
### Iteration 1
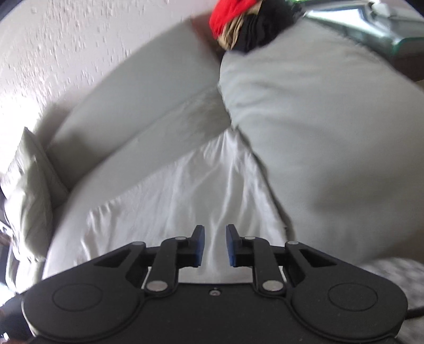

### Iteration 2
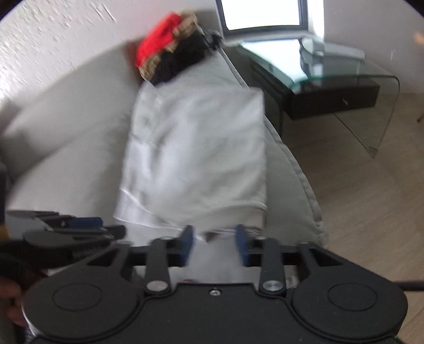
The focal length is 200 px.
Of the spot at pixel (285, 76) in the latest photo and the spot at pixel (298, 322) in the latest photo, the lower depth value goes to the spot at pixel (298, 322) in the latest photo.
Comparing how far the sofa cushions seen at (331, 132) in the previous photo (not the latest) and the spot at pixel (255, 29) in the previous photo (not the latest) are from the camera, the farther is the spot at pixel (255, 29) in the previous photo (not the latest).
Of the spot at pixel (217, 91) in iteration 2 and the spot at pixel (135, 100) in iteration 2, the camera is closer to the spot at pixel (217, 91) in iteration 2.
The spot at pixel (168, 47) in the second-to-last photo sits 49.5 centimeters from the camera.
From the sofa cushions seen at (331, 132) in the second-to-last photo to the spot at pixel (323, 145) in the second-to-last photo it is 1.8 centimeters.
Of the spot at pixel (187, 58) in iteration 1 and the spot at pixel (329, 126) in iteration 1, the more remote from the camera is the spot at pixel (187, 58) in iteration 1.
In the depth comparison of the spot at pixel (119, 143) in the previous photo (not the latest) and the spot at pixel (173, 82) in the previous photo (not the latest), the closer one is the spot at pixel (173, 82) in the previous photo (not the latest).
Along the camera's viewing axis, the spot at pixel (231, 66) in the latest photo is 47.4 centimeters out.
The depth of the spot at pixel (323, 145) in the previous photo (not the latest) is 18.6 centimeters.
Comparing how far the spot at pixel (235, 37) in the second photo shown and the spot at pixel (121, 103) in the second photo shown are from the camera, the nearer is the spot at pixel (121, 103) in the second photo shown.
